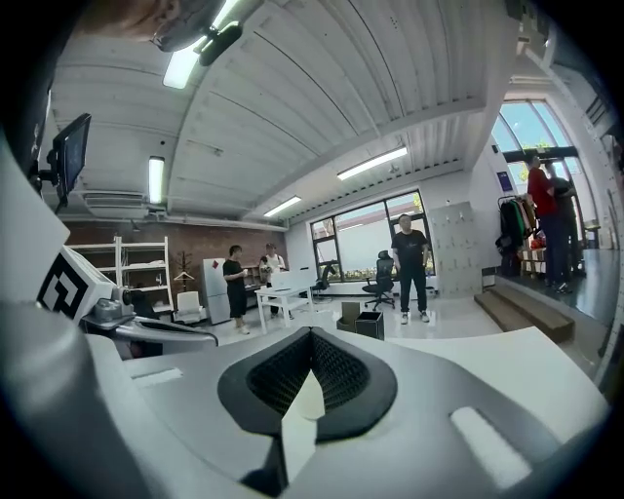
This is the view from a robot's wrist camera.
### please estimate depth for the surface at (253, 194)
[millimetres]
I'd say 3102 millimetres.

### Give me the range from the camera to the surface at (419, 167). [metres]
2.59 metres, roughly.

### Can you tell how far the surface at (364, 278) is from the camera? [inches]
Approximately 158 inches.

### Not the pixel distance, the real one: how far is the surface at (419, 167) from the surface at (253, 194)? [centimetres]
Straight line: 382 centimetres.

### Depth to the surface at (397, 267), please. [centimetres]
203 centimetres.

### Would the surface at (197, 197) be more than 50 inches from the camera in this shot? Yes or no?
Yes.

